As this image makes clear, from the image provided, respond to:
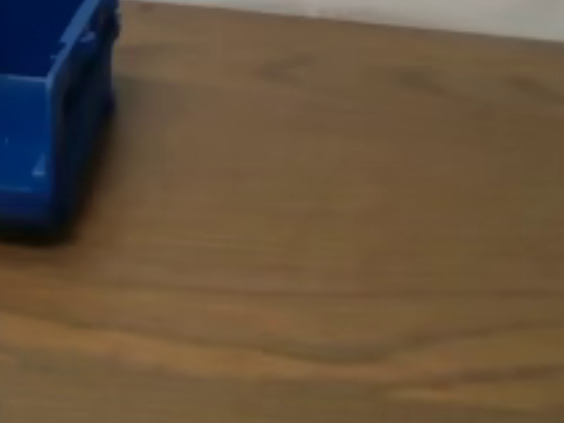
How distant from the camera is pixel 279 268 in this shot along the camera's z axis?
1.247 feet

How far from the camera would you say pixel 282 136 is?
472mm

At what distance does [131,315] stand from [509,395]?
14.8 centimetres

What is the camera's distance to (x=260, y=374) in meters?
0.33

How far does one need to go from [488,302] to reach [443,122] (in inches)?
6.02

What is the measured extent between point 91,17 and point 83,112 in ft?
0.15

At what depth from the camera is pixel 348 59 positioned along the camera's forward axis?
0.56 m

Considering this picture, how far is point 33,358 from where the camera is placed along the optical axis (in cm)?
32.5

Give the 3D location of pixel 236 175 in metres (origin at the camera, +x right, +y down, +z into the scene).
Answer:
(-0.023, -0.018, 0.437)

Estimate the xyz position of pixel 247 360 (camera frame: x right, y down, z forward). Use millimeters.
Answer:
(-13, 56, 335)

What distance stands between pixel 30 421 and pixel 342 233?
0.17 meters

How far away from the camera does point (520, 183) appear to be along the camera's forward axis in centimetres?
45.5

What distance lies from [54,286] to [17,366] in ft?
0.14

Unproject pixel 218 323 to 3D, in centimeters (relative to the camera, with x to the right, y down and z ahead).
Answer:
(-2.5, 4.4, 34.9)

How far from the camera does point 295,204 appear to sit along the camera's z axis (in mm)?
420

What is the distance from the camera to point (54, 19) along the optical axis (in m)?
0.47

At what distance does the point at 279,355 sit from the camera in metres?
0.34

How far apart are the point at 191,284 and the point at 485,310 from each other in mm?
123
